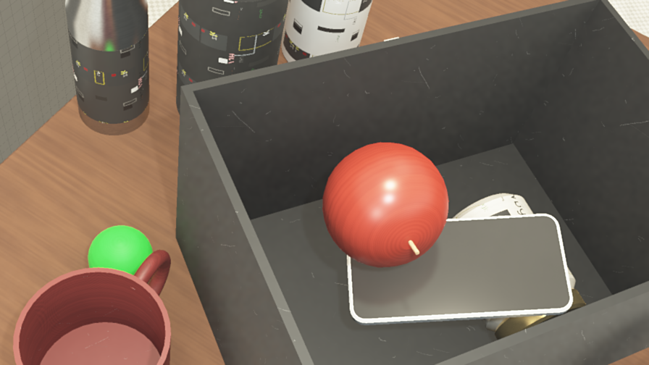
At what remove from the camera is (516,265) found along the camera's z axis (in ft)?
1.764

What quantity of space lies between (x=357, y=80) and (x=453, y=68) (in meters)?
0.076

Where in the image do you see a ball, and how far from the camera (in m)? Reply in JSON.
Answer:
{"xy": [119, 249], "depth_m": 0.535}

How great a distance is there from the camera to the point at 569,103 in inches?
24.19

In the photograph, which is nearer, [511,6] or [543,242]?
[543,242]

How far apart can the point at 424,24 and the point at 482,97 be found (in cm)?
18.0

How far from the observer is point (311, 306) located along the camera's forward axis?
1.900ft

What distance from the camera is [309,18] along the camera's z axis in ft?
2.119

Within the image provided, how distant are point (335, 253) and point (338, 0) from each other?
19.2 cm

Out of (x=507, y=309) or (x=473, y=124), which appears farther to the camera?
(x=473, y=124)

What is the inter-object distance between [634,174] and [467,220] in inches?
4.90

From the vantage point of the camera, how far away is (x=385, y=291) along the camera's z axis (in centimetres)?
53.4

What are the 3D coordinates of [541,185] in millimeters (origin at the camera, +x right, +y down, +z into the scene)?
(178, 2, 673)

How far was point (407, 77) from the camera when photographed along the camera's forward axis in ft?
1.763

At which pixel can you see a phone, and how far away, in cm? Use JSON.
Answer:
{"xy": [469, 275], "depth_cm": 53.6}

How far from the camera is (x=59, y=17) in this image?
1.100 meters

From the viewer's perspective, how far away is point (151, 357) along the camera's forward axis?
538mm

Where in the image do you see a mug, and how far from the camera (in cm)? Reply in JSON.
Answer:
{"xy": [98, 318], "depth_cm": 54.0}

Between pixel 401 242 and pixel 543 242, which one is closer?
pixel 401 242

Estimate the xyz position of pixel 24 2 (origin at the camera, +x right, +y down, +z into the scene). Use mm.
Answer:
(-371, -223, 1015)
